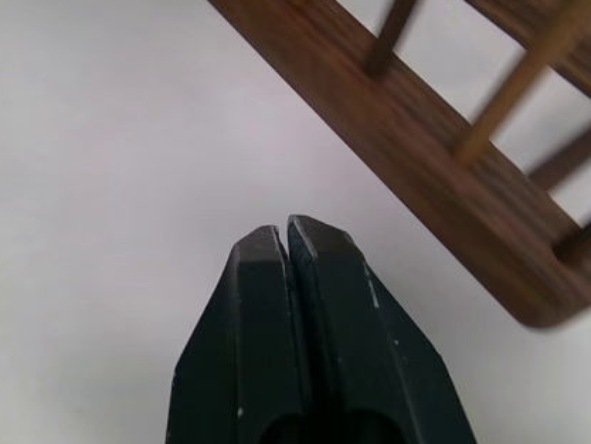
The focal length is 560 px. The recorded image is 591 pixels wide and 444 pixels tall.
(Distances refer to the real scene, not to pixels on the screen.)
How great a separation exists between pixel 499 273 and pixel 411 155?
1.66 inches

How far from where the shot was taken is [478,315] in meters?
0.163

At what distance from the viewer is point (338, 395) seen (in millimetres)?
62

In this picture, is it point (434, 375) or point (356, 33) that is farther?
point (356, 33)

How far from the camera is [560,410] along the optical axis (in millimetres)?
152

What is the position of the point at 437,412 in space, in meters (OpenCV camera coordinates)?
(0.015, 0.021, 0.063)

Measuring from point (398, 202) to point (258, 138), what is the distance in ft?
0.159

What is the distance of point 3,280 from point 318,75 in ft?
0.375

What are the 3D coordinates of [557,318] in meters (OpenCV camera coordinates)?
(0.071, 0.026, 0.163)

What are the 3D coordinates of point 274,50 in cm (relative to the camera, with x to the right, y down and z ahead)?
(-0.8, -6.0, 19.3)

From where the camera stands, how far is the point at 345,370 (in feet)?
0.206

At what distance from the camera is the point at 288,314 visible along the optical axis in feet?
0.234

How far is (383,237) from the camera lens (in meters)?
0.170

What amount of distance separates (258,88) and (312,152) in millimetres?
31

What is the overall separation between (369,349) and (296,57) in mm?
141

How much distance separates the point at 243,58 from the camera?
0.196m

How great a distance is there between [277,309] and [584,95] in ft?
0.663

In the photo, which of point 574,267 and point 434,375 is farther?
point 574,267

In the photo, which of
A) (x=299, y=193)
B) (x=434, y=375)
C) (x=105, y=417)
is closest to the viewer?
(x=434, y=375)

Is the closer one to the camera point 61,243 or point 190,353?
point 190,353

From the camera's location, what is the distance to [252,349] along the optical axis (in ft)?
0.215

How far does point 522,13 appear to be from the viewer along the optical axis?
0.748 feet

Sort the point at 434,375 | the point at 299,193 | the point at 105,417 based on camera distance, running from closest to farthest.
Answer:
the point at 434,375 → the point at 105,417 → the point at 299,193
